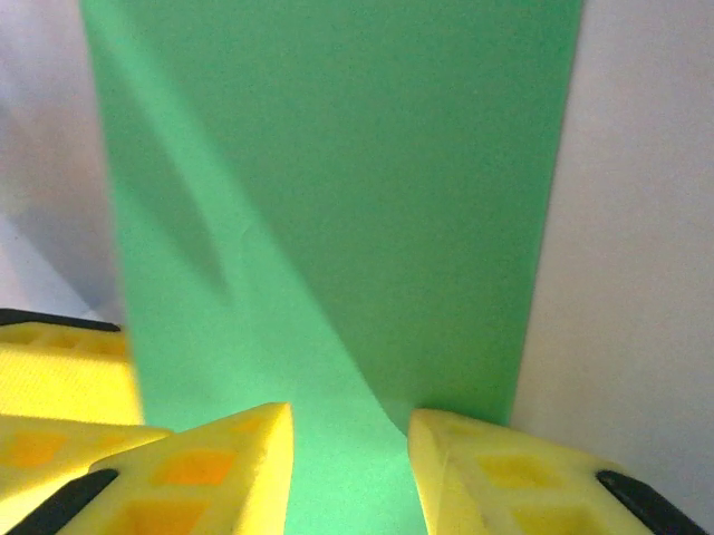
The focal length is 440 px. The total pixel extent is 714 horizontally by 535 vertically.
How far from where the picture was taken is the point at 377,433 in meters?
0.095

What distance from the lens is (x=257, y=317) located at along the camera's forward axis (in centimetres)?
9.9

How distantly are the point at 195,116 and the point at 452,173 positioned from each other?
0.053 metres

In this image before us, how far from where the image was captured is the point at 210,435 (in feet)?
0.247

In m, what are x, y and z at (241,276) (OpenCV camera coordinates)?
(-0.025, 0.002, 0.097)

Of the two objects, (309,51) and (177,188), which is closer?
(309,51)

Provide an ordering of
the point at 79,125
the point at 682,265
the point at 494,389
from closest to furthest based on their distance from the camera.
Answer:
the point at 682,265
the point at 494,389
the point at 79,125

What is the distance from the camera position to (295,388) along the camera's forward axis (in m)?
0.101

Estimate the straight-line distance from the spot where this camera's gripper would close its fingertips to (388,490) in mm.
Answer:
20

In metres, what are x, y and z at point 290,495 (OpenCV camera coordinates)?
(-0.017, 0.061, 0.116)

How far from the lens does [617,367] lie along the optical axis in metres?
0.063

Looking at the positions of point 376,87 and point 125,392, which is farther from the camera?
point 125,392

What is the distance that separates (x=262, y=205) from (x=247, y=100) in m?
0.019

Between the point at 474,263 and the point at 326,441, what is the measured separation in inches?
2.33

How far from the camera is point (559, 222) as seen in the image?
0.060 meters

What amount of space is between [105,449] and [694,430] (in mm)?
105

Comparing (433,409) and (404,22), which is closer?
(404,22)

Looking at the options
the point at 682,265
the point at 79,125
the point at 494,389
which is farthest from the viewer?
the point at 79,125

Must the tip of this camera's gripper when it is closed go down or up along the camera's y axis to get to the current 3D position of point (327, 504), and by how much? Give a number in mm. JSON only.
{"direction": "down", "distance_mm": 26}

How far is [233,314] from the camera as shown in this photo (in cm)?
10.2

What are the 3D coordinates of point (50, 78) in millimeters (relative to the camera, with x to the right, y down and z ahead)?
(-83, -51, 118)

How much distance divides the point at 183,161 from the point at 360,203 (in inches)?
1.66

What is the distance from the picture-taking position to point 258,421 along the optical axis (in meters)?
0.081

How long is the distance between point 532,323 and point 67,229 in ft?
0.493

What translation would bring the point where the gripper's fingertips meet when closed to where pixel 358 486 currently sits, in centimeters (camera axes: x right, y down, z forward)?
(0.0, 1.8, 1.0)

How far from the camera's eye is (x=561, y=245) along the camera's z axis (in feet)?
0.201

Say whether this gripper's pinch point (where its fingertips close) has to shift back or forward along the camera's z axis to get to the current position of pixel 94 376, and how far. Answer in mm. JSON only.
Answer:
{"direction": "forward", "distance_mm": 29}
